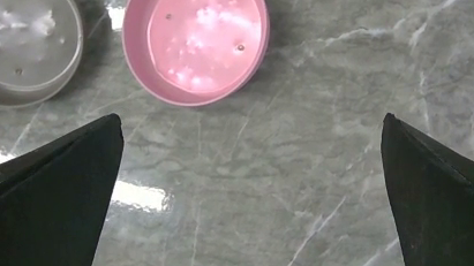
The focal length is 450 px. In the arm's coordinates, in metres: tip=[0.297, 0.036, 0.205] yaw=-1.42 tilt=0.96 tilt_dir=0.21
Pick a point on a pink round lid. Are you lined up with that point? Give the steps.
Pink round lid: at (195, 22)
Where the gripper would land if lowered straight down: (280, 117)
Offset right in the image ≈ -0.064 m
Offset up in the image ≈ 0.071 m
Image right, in the arm's axes = (cos(yaw), sin(yaw)) = (cos(-1.42), sin(-1.42)) = (0.150, -0.989)
Image up, in the arm's axes = (-sin(yaw), cos(yaw)) = (0.989, 0.150)
Move = offset right × image right + offset up × image up = -0.064 × (0.150, -0.989) + 0.071 × (0.989, 0.150) = (0.061, 0.074) m
New position = tip + move = (0.297, 0.036) + (0.061, 0.074) = (0.358, 0.110) m
Distance to move = √(0.061² + 0.074²) = 0.096 m
Lined up (within 0.02 m)? 0.096 ≥ 0.02, so no
